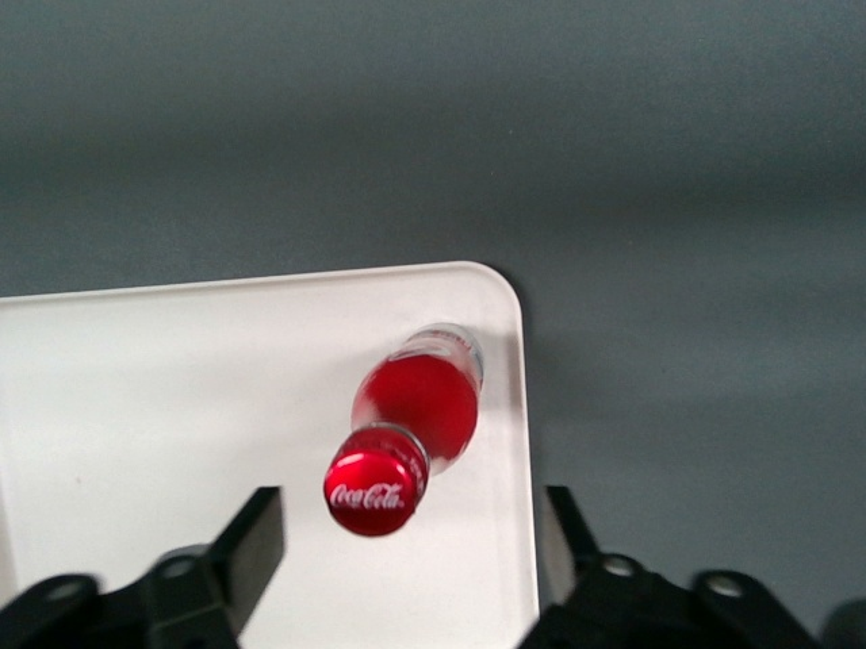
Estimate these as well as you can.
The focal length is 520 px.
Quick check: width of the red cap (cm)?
The red cap: about 2.6 centimeters.

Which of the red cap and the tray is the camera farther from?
The tray, by depth.

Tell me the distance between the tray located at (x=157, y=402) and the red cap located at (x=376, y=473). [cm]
They're about 25.9 centimeters apart.

